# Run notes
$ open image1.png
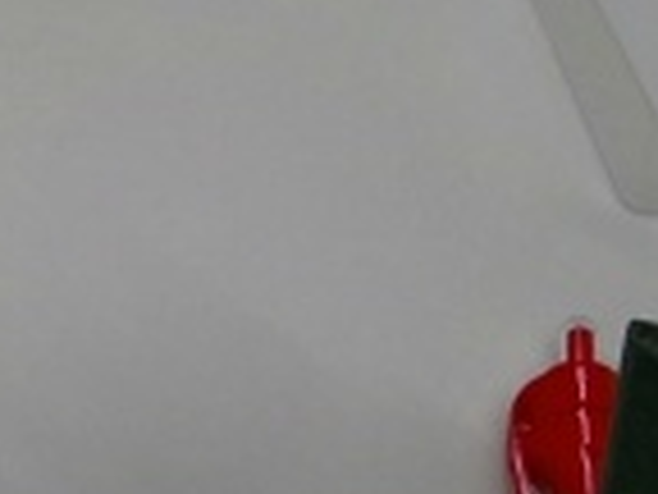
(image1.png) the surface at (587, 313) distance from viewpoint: 176 millimetres.
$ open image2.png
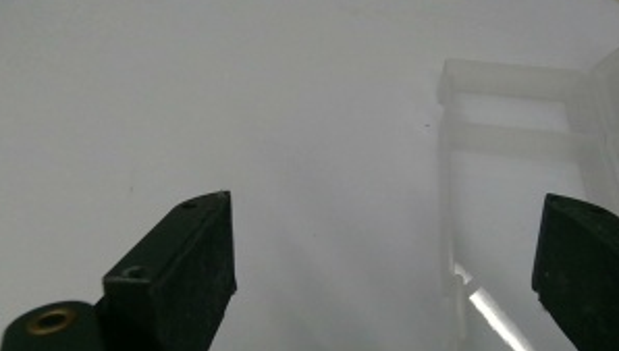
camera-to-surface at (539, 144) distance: 219 millimetres.
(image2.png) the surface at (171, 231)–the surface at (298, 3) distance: 238 millimetres.
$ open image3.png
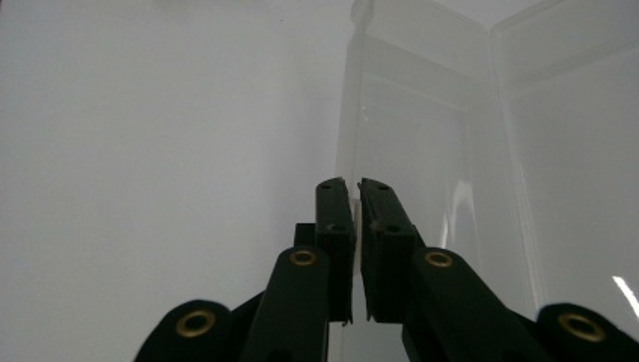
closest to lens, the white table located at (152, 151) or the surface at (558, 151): The surface at (558, 151).
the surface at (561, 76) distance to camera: 117 millimetres.
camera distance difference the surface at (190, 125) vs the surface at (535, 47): 41 millimetres.
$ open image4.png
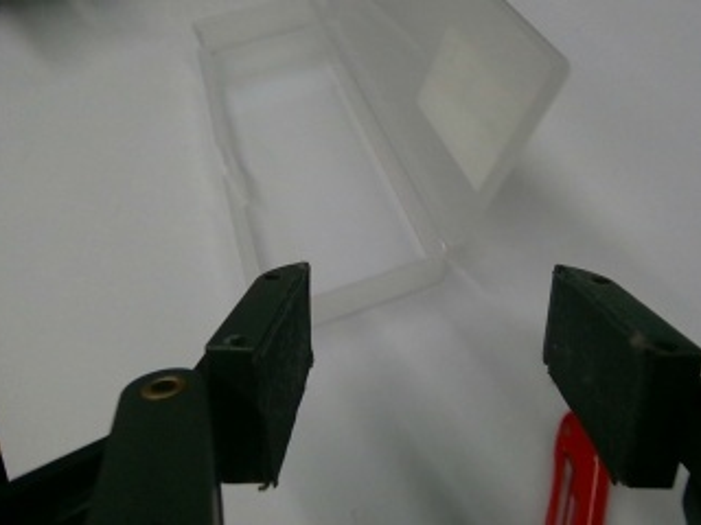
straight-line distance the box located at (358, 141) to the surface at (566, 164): 98 millimetres.
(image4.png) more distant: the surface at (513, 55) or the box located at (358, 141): The box located at (358, 141).
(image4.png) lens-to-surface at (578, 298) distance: 85 millimetres.
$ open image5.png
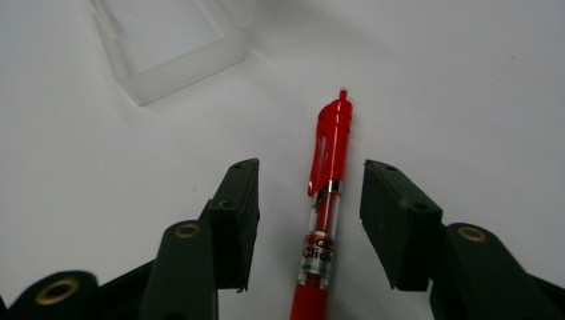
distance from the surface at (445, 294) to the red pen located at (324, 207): 60 millimetres.
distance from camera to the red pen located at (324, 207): 118 millimetres.
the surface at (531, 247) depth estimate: 111 millimetres.
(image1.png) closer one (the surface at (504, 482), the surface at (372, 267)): The surface at (504, 482).
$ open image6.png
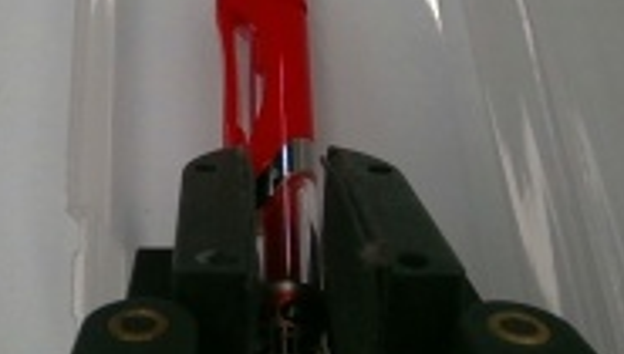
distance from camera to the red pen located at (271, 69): 102 millimetres.
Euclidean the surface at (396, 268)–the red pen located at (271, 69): 41 millimetres.
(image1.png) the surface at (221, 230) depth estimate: 180 millimetres.
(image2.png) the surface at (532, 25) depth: 272 millimetres.
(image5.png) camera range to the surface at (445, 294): 61 millimetres.
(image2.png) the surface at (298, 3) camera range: 288 millimetres.
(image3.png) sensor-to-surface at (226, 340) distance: 62 millimetres.
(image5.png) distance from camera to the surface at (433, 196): 124 millimetres.
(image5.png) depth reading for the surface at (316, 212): 118 millimetres.
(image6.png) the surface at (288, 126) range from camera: 97 millimetres.
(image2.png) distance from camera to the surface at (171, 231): 82 millimetres.
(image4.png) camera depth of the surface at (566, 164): 207 millimetres.
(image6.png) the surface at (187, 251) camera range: 74 millimetres.
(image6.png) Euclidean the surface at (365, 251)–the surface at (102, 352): 28 millimetres.
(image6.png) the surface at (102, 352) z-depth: 63 millimetres.
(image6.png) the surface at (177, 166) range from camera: 128 millimetres.
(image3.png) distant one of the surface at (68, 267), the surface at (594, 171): The surface at (68, 267).
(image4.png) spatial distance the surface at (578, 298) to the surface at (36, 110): 320 millimetres.
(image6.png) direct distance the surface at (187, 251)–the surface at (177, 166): 55 millimetres.
